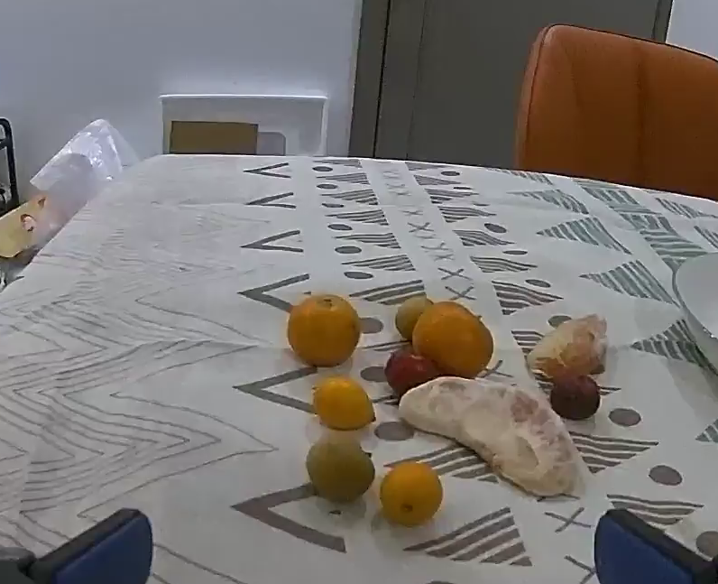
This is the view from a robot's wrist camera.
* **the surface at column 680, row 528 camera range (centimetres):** 25.7
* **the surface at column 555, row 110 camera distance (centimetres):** 86.1
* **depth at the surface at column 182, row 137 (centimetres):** 179.5
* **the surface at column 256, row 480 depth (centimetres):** 26.9
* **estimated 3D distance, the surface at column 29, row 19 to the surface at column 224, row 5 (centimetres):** 56.9
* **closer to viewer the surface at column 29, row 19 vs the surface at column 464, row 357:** surface at column 464, row 357
